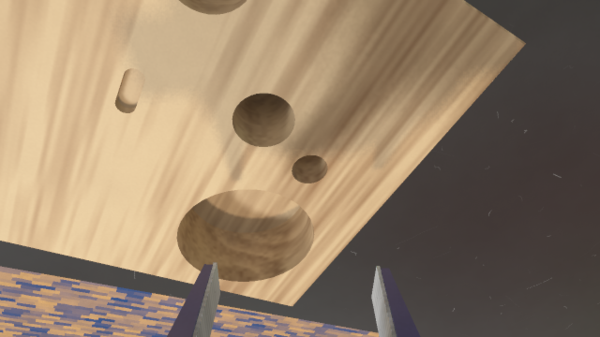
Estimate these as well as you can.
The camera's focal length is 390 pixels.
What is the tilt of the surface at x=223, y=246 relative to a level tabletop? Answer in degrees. 90°
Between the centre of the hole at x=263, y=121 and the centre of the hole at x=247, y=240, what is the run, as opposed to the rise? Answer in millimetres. 54 mm
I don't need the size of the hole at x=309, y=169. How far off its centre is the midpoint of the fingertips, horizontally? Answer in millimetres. 13 mm
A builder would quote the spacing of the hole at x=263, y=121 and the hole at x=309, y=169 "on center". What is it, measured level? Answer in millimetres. 25 mm
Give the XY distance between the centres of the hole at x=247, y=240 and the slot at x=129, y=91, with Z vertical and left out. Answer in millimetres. 71 mm
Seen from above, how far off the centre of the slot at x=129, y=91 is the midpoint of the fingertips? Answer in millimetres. 60 mm
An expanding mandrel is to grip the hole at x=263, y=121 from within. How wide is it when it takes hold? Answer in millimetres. 19 mm
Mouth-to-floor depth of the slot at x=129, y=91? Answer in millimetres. 3 mm
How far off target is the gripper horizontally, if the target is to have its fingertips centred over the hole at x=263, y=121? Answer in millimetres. 31 mm
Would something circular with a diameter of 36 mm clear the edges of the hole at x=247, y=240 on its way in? yes
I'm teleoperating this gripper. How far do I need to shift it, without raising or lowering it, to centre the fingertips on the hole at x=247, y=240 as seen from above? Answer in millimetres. 28 mm
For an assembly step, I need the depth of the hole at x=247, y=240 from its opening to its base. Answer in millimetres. 28 mm
